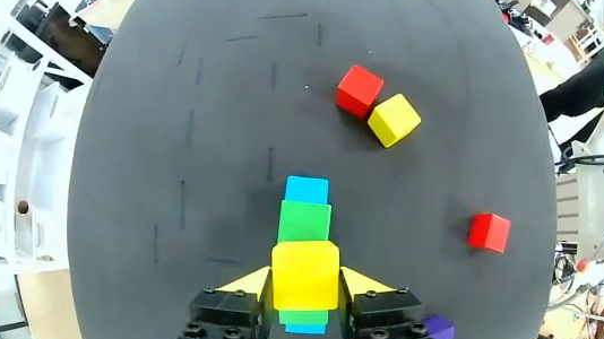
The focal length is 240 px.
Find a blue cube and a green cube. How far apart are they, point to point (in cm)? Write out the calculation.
Blue cube: pixel (302, 189), depth ≈ 17.0 cm
Green cube: pixel (302, 220), depth ≈ 13.8 cm
Difference in the image plane ≈ 1.7 cm
Depth difference = 17.0 - 13.8 = 3.2 cm
Total distance = sqrt(difference in the image plane^2 + depth difference^2) = sqrt(1.7^2 + 3.2^2) = 3.6 cm
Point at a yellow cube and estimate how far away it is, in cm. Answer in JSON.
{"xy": [393, 119], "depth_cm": 17.6}
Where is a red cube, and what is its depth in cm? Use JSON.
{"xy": [357, 89], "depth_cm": 18.2}
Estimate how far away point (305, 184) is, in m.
0.170
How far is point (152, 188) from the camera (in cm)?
20.5
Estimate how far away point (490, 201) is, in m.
0.193
